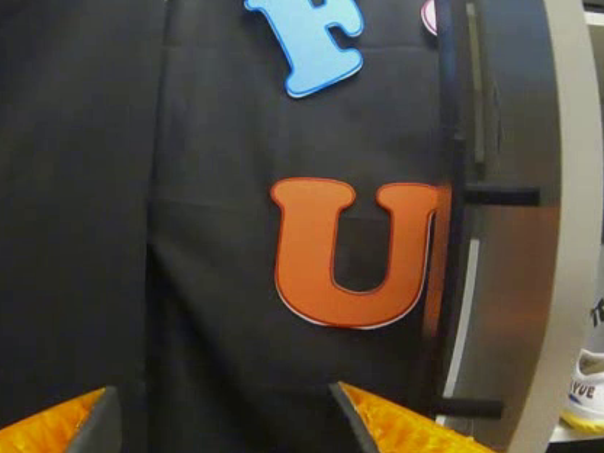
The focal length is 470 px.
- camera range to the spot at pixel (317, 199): 0.859 m
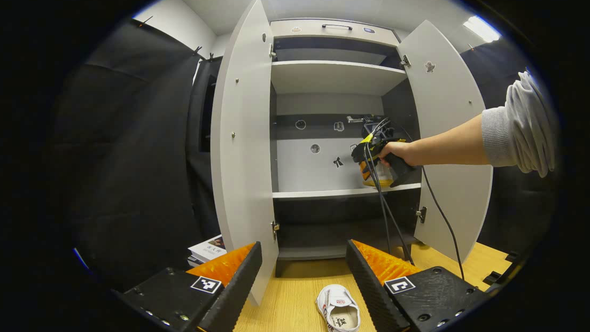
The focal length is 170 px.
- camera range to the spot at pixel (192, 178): 0.818 m
